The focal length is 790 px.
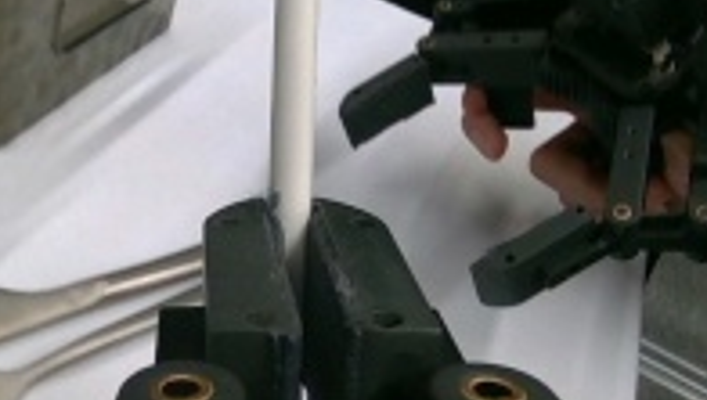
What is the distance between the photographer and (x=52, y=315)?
0.25 m

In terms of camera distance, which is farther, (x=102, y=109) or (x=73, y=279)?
(x=102, y=109)

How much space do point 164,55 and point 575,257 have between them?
9.11 inches

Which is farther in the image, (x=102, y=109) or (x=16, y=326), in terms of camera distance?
(x=102, y=109)

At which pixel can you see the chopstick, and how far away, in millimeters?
[293, 1], 118 millimeters

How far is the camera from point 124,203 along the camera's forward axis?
0.995 feet

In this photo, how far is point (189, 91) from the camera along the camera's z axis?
37.4cm

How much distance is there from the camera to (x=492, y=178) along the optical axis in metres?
0.41

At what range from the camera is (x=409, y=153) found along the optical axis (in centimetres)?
40.0

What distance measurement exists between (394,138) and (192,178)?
0.12 meters

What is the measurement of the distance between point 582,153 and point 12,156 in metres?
0.23

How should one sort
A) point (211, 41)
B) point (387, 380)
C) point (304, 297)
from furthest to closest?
point (211, 41), point (304, 297), point (387, 380)

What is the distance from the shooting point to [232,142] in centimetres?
35.6

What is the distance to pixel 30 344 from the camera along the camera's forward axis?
0.24m

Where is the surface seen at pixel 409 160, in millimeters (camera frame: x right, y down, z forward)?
(25, -19, 395)

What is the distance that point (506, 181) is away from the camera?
411mm

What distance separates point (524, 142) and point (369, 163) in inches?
4.19

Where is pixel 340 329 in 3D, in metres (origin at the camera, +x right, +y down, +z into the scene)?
(-0.002, 0.014, 0.084)
